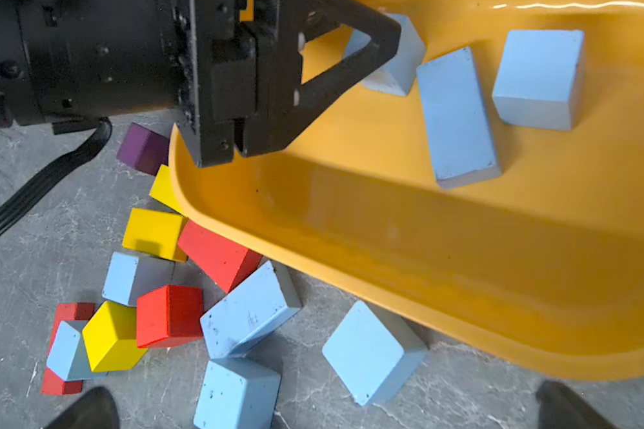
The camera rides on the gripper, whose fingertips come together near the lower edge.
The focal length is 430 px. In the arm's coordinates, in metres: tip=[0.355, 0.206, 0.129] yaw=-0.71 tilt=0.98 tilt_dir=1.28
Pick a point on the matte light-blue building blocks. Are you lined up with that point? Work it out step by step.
Matte light-blue building blocks: pixel (541, 79)
Going straight down, the gripper lands at: (468, 381)
Gap right in the picture ≈ 0.051 m
Gap up in the picture ≈ 0.107 m
Picture right, in the arm's axes = (cos(yaw), sin(yaw)) = (cos(-0.71), sin(-0.71)) = (0.758, -0.652)
Picture up, in the arm's axes = (-sin(yaw), cos(yaw)) = (0.652, 0.758)
Move = gap right × picture right + gap up × picture up = 0.051 × (0.758, -0.652) + 0.107 × (0.652, 0.758) = (0.108, 0.048) m
New position = tip + move = (0.355, 0.206) + (0.108, 0.048) = (0.463, 0.254) m
Length of the move = √(0.108² + 0.048²) = 0.118 m
Lined up (within 0.02 m)? 0.118 ≥ 0.02, so no
